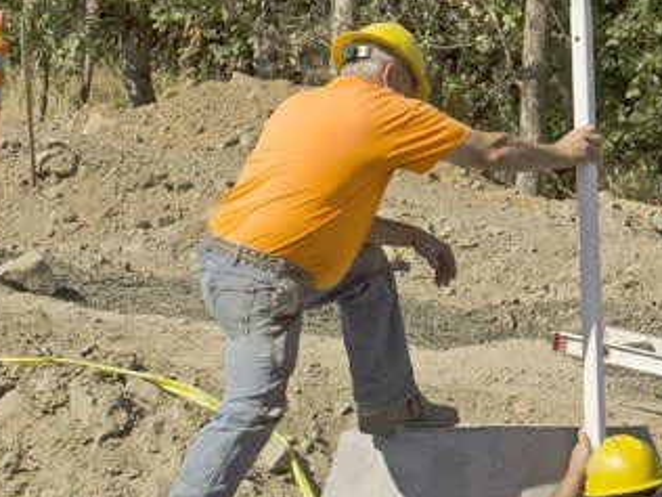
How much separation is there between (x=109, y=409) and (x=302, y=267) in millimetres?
2487

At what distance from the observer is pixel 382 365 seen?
743 cm

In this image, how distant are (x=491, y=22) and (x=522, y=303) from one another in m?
6.84

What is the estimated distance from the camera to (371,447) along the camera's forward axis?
25.1 ft

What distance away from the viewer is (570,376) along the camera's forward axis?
10.7 metres

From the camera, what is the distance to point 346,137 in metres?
6.79

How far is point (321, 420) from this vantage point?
9.50 metres

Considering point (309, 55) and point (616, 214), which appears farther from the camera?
point (309, 55)

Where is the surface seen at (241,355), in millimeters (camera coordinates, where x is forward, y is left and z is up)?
(6906, 277, -334)

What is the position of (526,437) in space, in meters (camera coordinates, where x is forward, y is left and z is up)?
(7.65, -0.68, -0.66)

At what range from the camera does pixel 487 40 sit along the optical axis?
2030 cm

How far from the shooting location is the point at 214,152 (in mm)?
17355

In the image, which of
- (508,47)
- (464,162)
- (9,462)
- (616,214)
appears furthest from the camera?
(508,47)

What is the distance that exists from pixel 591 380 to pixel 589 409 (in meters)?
0.12

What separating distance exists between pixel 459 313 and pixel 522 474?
6.03 metres

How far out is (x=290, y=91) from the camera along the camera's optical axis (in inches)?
741

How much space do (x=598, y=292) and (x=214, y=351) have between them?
142 inches

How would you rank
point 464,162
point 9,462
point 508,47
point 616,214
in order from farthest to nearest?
point 508,47 → point 616,214 → point 9,462 → point 464,162

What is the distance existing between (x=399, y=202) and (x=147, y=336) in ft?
18.6

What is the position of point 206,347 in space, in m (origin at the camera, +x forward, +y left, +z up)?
(10.38, 0.58, -0.46)

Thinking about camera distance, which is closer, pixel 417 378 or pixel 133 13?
pixel 417 378

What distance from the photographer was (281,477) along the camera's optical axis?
896 cm

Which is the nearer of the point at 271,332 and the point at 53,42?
the point at 271,332
